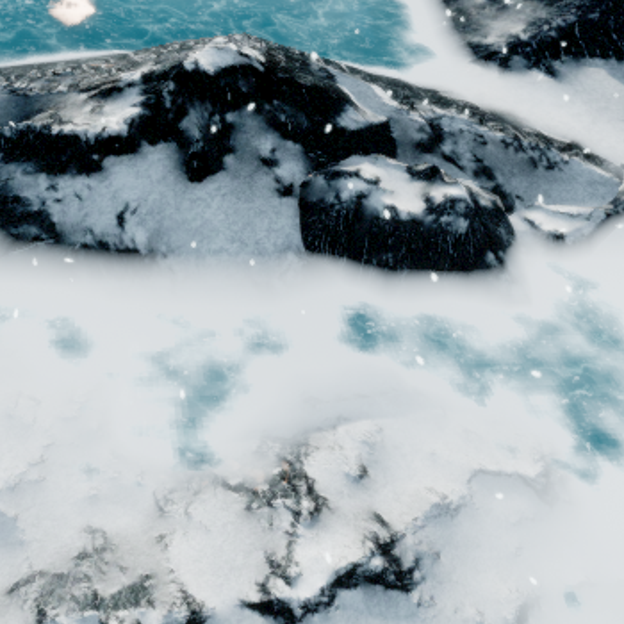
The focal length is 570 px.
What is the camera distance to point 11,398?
3.77 m

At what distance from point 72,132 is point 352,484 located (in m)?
3.99

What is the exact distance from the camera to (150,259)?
196 inches

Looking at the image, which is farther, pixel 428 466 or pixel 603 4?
pixel 603 4

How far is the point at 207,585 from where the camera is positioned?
3014mm

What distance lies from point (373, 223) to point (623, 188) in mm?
3448

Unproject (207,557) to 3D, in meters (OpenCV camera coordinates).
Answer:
(-0.61, 1.46, 3.16)

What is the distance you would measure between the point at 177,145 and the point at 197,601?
4041 millimetres

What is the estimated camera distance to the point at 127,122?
538 centimetres

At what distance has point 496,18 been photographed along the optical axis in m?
9.97

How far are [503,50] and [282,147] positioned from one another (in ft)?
16.4

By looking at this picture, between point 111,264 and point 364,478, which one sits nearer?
point 364,478

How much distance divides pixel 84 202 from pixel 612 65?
7.93 meters

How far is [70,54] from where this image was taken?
292 inches

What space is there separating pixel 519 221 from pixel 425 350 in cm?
204

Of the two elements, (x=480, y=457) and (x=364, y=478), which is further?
(x=480, y=457)

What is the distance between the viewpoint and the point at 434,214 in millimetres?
5760

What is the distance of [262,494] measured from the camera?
11.7 feet

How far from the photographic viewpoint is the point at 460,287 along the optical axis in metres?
5.74

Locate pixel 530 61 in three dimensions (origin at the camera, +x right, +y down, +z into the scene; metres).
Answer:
(2.90, -3.35, 9.31)

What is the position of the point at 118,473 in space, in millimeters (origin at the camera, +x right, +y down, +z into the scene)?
(-1307, 1088, 3590)

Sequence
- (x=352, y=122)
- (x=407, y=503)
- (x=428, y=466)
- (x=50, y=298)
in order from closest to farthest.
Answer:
(x=407, y=503) < (x=428, y=466) < (x=50, y=298) < (x=352, y=122)

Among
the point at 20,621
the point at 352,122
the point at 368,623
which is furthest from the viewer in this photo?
the point at 352,122
